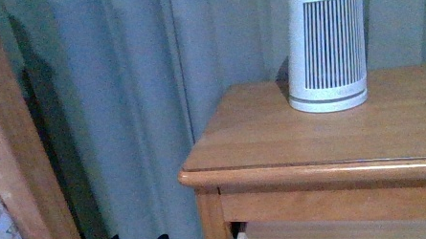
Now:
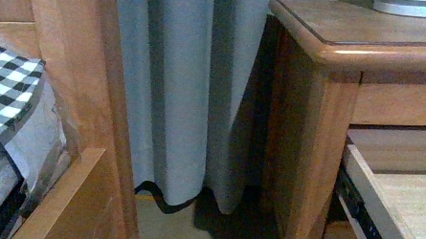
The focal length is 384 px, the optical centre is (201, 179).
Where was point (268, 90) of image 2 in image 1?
hidden
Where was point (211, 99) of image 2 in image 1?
hidden
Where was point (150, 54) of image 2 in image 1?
hidden
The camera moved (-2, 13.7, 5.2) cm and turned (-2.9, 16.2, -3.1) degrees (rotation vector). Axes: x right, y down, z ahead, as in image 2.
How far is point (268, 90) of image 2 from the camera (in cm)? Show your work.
Match in image 1: hidden, so can't triangulate
Depth by eye ~ 81.3 cm
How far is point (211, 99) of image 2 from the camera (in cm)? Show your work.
Match in image 1: hidden, so can't triangulate
Depth by eye ~ 84.7 cm
